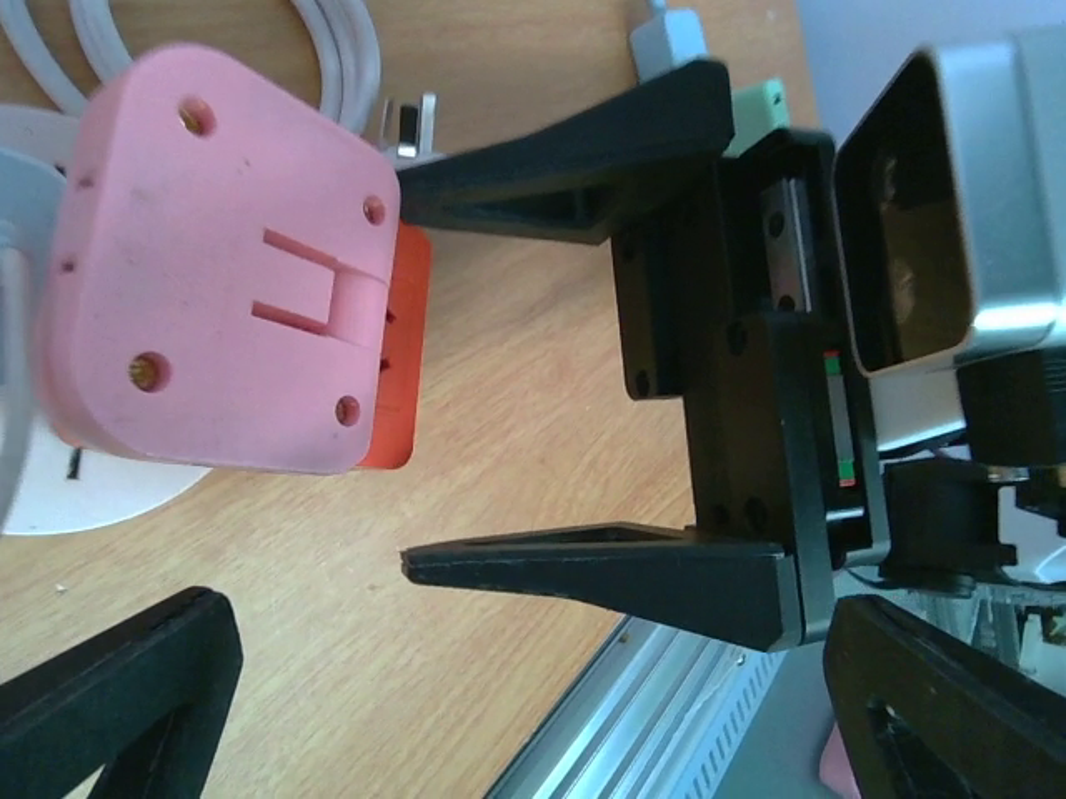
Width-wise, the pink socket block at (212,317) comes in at 0.055 m.
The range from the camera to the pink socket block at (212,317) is 0.100 m.
